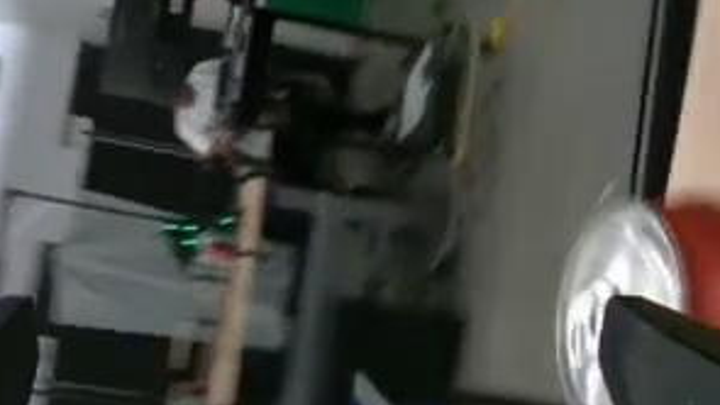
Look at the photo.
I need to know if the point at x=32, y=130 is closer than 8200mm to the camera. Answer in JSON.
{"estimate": true}
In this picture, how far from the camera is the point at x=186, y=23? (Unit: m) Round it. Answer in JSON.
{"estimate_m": 3.24}
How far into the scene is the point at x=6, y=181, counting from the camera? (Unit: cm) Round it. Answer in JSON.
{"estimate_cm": 356}
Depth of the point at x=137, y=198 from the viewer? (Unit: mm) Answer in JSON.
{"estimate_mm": 2879}
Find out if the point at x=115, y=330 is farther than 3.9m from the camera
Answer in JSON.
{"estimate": false}
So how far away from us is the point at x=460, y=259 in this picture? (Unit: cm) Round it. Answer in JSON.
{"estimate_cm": 265}
